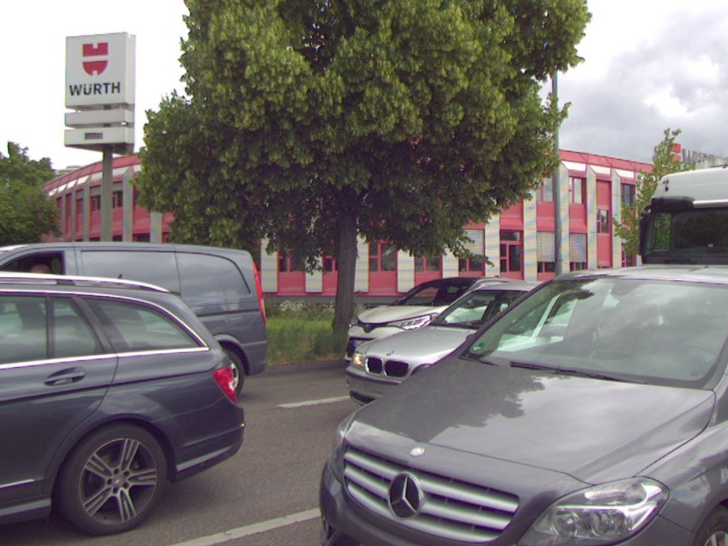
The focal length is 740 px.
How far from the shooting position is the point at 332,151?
12502mm

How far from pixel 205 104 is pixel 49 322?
10.6 metres

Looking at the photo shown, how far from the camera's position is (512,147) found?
1656cm

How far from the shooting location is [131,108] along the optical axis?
71.4ft

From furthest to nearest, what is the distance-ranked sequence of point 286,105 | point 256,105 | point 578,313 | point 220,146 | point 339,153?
point 220,146 > point 339,153 > point 286,105 > point 256,105 > point 578,313

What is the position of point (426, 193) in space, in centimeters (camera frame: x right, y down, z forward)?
(135, -167, 1620)

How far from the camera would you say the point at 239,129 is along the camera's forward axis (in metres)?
12.4

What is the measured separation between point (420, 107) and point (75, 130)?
13481 millimetres

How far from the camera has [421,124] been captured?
40.0ft

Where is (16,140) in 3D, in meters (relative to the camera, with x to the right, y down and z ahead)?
(-29.50, -10.83, 61.44)

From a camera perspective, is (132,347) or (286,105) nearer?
(132,347)

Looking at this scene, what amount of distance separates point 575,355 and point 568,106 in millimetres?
12780

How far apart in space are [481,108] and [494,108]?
0.79 feet

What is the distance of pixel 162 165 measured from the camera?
1406cm

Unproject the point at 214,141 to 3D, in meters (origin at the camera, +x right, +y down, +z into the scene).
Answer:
(-2.89, -2.43, 14.10)

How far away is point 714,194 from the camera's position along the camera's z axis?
12.0 metres

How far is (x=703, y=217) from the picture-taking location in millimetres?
13809

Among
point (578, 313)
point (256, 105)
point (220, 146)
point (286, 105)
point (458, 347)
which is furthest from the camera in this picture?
point (220, 146)

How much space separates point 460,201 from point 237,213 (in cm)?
559

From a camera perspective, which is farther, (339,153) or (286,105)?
(339,153)

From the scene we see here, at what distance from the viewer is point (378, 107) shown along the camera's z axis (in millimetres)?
12022

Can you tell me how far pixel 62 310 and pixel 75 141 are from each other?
19505mm
